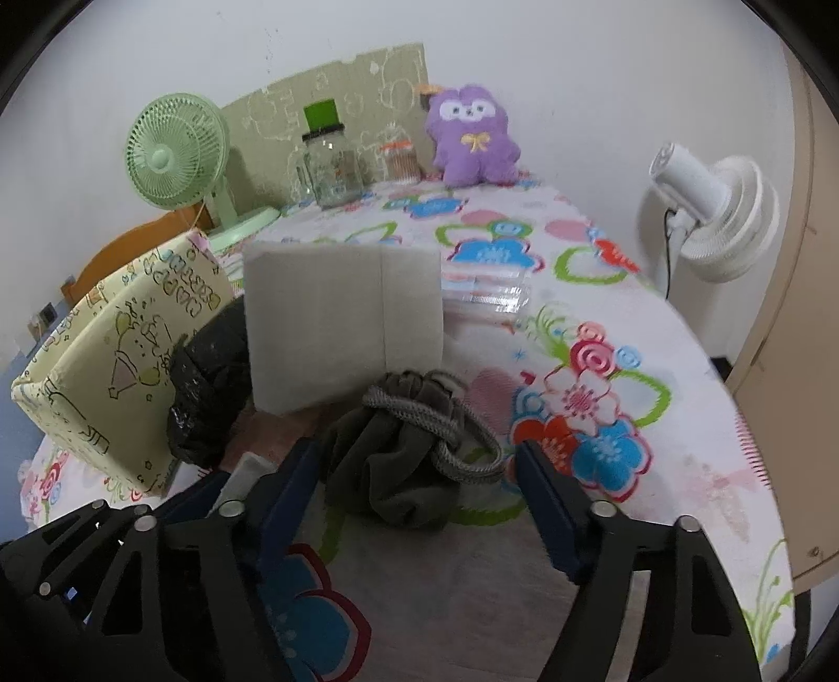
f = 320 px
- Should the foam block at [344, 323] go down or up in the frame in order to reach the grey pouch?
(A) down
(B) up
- (A) down
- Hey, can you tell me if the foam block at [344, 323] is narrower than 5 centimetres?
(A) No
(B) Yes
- (A) No
